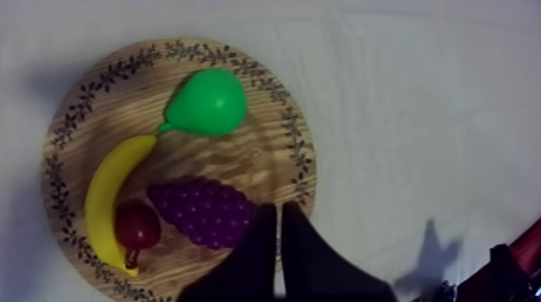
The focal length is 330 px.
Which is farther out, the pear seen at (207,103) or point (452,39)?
point (452,39)
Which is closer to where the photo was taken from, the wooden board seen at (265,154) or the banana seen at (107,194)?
banana
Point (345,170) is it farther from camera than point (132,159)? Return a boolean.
True
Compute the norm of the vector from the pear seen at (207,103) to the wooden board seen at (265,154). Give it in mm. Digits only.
112
